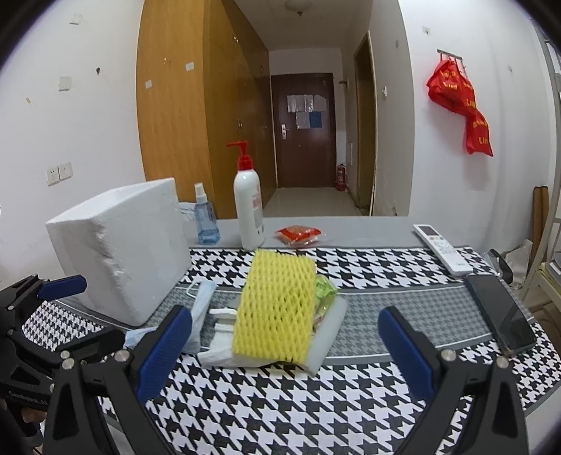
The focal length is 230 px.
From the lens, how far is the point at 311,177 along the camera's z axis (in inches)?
149.41

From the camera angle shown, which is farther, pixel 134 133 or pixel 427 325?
pixel 134 133

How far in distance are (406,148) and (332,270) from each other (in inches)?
48.94

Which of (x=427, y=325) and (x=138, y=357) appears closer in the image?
(x=138, y=357)

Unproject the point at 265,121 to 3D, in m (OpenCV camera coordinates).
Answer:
(-0.218, -1.550, 3.037)

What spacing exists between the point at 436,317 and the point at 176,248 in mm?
387

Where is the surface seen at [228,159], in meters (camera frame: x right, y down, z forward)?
(-0.412, -0.541, 1.699)

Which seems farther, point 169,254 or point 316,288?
point 169,254

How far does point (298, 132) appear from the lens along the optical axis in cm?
351.5

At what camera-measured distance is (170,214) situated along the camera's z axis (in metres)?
0.318

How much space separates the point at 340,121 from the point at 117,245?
379.2cm

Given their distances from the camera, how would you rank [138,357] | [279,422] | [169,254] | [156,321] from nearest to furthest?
[138,357] < [279,422] < [156,321] < [169,254]

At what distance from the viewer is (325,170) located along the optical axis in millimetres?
3713

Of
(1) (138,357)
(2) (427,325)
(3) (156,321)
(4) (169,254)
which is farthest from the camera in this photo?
(4) (169,254)

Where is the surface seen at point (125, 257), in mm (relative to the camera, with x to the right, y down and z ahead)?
(-185, 33, 222)

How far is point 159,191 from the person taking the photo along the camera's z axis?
0.289 m

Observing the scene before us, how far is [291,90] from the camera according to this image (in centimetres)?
324.6

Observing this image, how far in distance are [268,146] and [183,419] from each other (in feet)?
11.244

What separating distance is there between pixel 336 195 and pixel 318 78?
2012mm

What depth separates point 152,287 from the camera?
26.8 centimetres

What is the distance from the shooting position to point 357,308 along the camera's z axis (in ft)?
0.848

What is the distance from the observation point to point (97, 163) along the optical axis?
993 millimetres

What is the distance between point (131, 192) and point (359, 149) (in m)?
2.639
